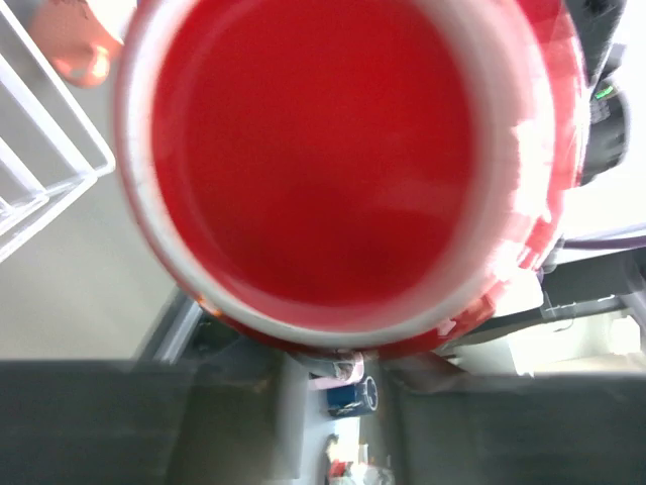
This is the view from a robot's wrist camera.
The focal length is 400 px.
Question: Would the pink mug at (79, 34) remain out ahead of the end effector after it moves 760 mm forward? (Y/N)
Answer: N

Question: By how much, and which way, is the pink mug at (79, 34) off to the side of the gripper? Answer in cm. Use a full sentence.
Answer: The left/right gap between the gripper fingers and the pink mug at (79, 34) measures 25.1 cm left.

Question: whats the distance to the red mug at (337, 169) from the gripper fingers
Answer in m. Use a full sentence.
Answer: The distance from the fingertips to the red mug at (337, 169) is 0.080 m.

